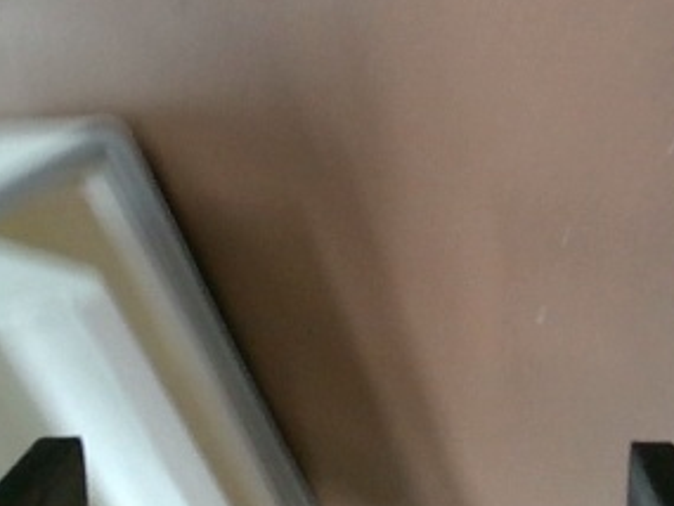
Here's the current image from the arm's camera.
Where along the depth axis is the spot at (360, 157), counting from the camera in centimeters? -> 30.8
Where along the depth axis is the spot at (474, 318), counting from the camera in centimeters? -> 30.8
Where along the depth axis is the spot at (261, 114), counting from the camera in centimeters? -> 34.1
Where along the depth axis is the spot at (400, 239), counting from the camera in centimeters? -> 31.6
